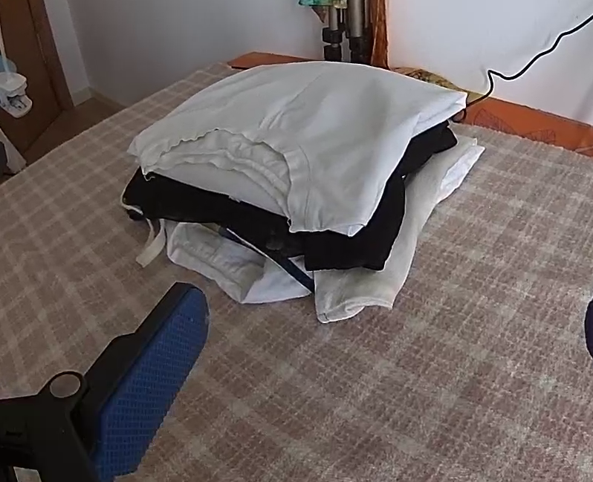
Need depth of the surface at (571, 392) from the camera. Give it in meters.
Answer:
0.234 m
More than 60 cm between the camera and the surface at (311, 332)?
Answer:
no
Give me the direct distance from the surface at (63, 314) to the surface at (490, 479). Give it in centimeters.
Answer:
34.3 cm
